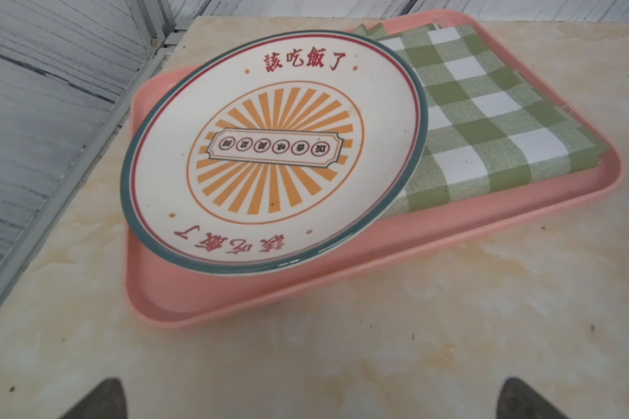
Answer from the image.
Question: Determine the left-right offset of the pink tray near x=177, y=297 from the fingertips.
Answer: Just about 2.5 inches left.

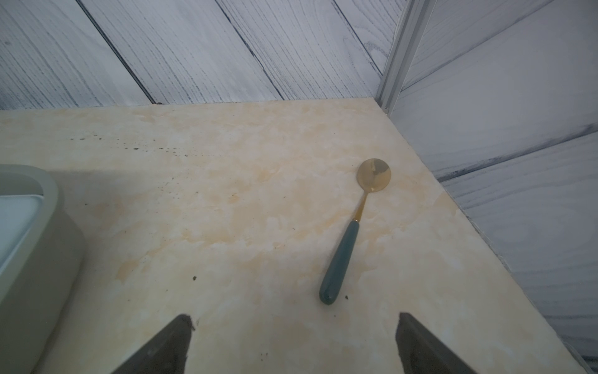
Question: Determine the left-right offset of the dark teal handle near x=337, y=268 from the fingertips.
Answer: Just about 1.4 inches right.

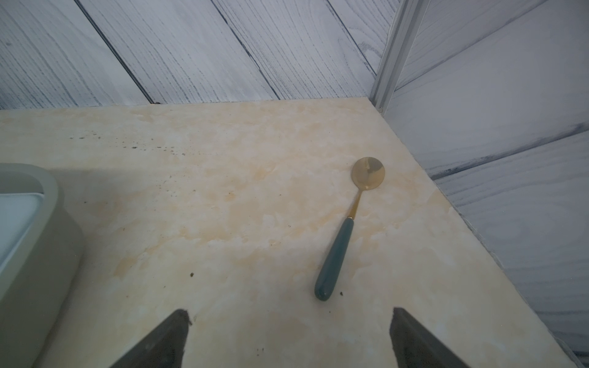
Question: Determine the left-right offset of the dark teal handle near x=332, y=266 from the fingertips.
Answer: Just about 1.4 inches right.

